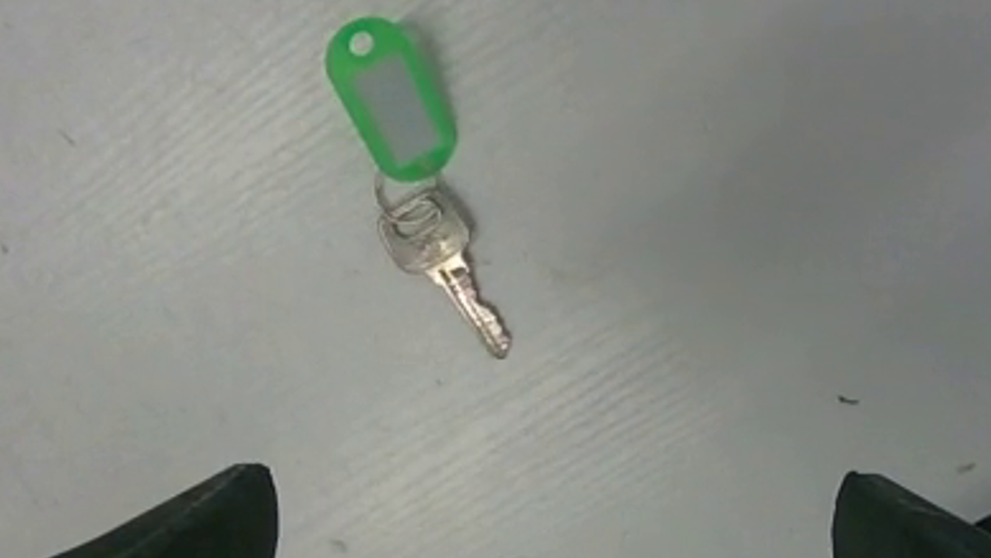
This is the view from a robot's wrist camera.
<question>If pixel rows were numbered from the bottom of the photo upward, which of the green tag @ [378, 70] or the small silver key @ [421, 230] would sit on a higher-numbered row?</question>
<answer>the green tag</answer>
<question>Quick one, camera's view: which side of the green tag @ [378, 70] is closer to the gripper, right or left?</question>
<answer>right</answer>
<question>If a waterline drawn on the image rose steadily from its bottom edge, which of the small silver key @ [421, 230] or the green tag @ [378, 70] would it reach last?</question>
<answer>the green tag</answer>
